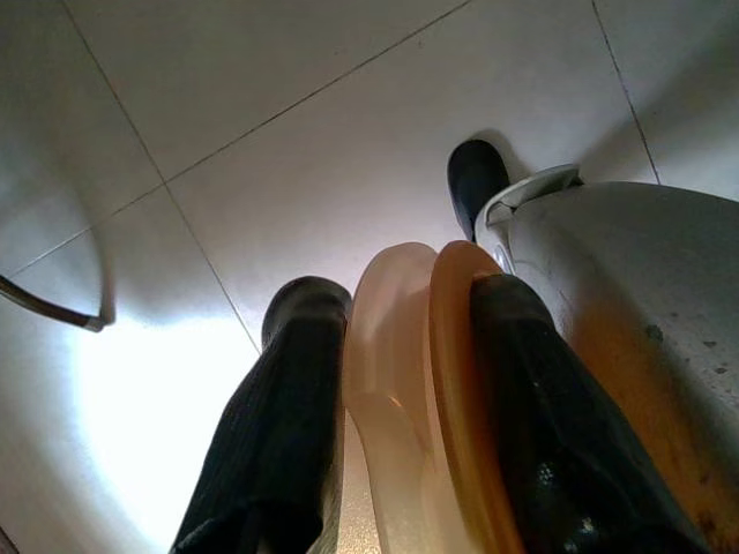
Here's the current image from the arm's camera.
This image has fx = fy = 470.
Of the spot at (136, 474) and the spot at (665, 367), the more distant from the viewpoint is the spot at (136, 474).
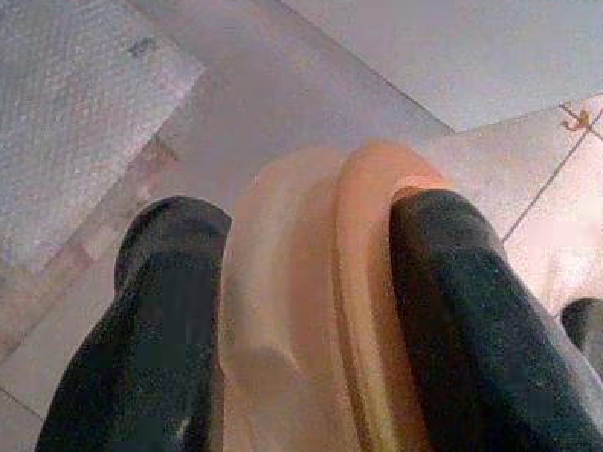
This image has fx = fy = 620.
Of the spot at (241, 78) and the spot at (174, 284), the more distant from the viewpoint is the spot at (241, 78).
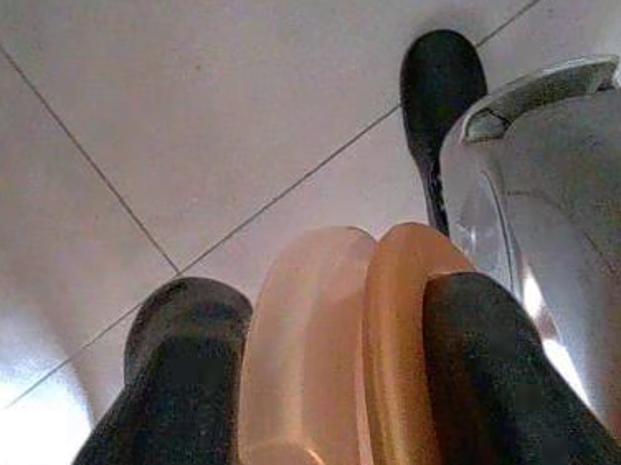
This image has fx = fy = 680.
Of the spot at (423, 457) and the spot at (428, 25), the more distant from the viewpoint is the spot at (428, 25).
